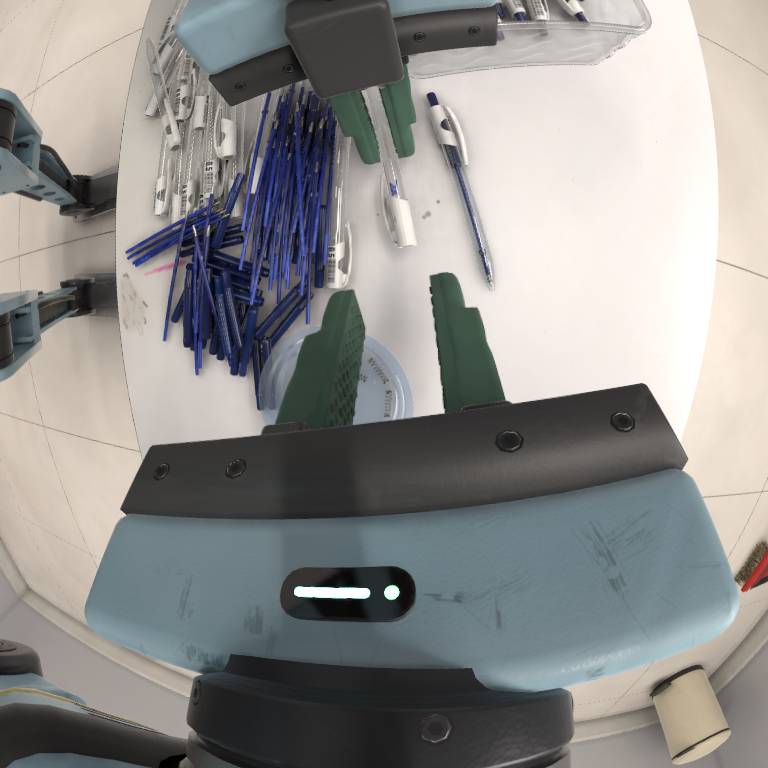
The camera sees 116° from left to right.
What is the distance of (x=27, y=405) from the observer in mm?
789

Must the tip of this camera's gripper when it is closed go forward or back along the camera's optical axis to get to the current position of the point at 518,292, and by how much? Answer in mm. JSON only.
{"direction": "forward", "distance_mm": 87}

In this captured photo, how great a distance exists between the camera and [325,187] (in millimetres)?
230

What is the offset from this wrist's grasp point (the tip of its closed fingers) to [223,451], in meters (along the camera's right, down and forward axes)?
(-0.038, 0.047, -0.077)

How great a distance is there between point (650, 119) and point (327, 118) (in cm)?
23.7

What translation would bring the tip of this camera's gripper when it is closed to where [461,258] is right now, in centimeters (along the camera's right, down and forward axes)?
(4.6, -5.0, 8.6)

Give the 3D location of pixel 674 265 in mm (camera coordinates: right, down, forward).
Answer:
(215, -88, 212)

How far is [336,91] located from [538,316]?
0.627 feet

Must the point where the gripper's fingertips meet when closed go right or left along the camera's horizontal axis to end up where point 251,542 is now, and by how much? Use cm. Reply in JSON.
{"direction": "left", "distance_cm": 2.6}

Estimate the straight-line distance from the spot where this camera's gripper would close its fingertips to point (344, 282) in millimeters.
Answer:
105

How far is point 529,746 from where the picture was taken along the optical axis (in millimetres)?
26

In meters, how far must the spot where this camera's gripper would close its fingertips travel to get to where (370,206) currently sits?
0.12

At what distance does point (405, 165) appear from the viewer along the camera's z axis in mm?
220

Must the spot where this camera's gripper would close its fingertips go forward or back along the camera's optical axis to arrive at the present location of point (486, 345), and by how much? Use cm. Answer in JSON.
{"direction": "back", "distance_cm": 4.9}

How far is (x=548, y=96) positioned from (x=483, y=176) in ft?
0.27

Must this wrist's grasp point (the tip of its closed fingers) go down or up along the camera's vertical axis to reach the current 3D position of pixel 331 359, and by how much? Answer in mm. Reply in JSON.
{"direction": "down", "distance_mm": 25}

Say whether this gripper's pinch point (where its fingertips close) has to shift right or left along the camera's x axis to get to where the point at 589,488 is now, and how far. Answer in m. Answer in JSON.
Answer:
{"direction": "right", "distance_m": 0.026}

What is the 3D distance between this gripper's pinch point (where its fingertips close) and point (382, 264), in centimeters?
10.4

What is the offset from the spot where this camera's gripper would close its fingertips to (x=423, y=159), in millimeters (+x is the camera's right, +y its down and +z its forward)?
(21, -114, 68)

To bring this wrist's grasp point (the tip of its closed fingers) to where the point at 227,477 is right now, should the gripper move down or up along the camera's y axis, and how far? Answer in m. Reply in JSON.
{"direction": "down", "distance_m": 0.051}
